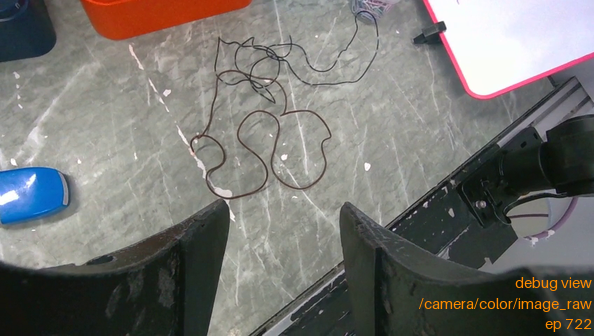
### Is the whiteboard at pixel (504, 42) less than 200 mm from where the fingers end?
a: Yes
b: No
b

